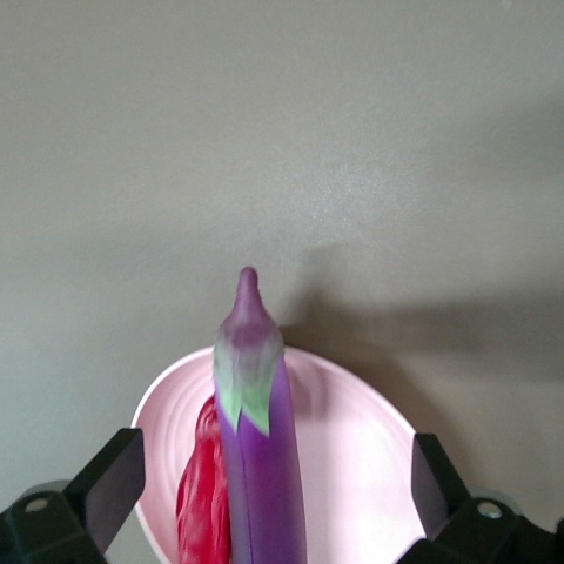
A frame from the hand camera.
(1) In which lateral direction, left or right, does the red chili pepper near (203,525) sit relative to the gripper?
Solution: Left.
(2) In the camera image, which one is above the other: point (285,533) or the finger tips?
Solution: The finger tips.
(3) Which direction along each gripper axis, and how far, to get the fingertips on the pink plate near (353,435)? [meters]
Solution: Right by 0.035 m, down by 0.026 m and forward by 0.083 m.
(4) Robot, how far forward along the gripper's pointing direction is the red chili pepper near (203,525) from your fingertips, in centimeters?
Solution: Approx. 7.5 cm.
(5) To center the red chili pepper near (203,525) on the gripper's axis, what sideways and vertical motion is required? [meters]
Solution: Left by 0.046 m and down by 0.074 m.
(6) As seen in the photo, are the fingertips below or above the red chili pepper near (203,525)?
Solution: Above.
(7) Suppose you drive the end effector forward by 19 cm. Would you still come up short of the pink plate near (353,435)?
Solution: No.
